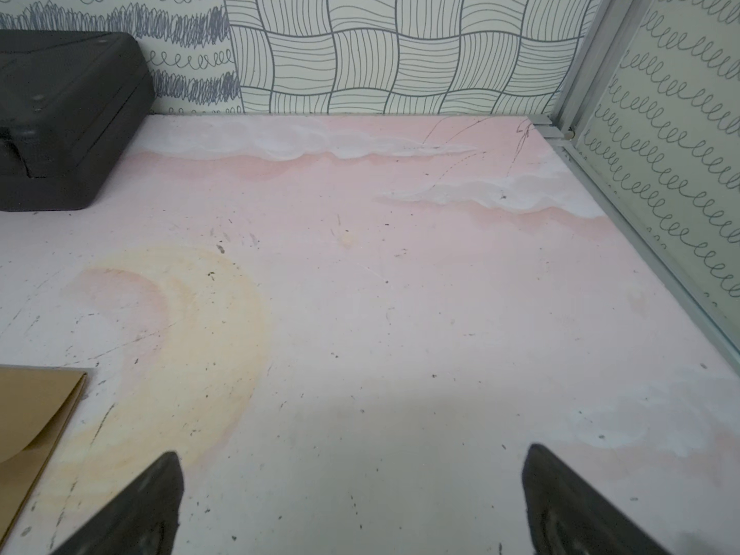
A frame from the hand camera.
**Question:** What's the distance to pixel (x=95, y=118) from the camera position?
**Answer:** 25.0cm

**Question:** which one is more distant pixel (x=241, y=205) or pixel (x=354, y=67)
**Answer:** pixel (x=354, y=67)

**Question:** What's the depth of pixel (x=641, y=169) in this frame?
**Answer:** 37.2cm

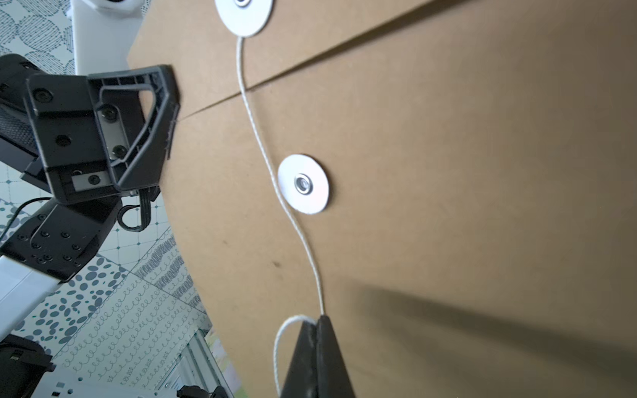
**Question:** What's the distance to pixel (x=31, y=154) from the camera position?
**Answer:** 19.9cm

**Question:** which one is more distant pixel (x=116, y=57) or pixel (x=57, y=350)
**Answer:** pixel (x=57, y=350)

**Question:** What's the depth of pixel (x=335, y=218) in this frame?
**Answer:** 9.4cm

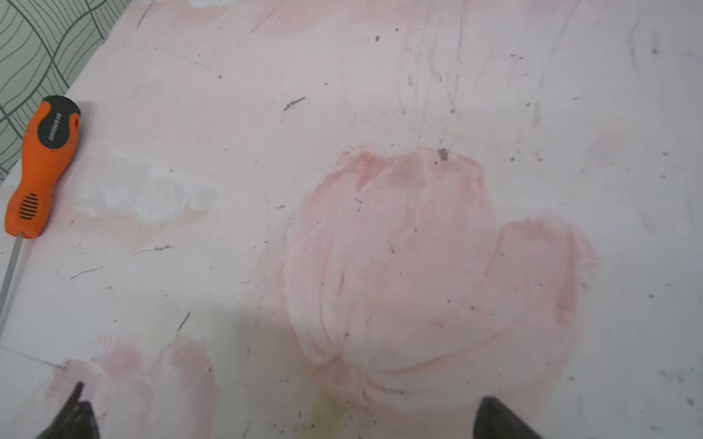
**Question:** What's the distance to the orange screwdriver seen at (x=44, y=168) from the camera position?
**Answer:** 18.9cm

**Question:** which one is more distant pixel (x=498, y=340) or pixel (x=109, y=77)
**Answer:** pixel (x=109, y=77)

**Question:** What's the depth of pixel (x=248, y=88) in this frame?
**Answer:** 22.0cm

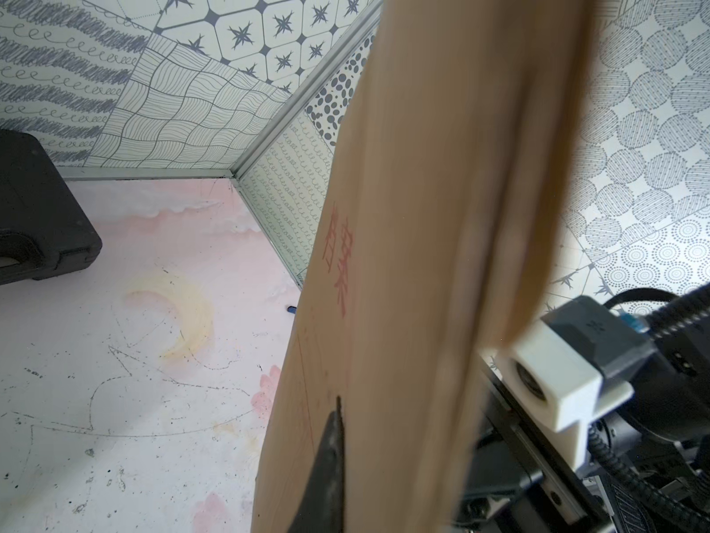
**Question:** What's the distance to pixel (x=627, y=241) from the camera position?
**Answer:** 61.3cm

**Question:** What's the depth of pixel (x=235, y=33) in this frame?
**Answer:** 49.5cm

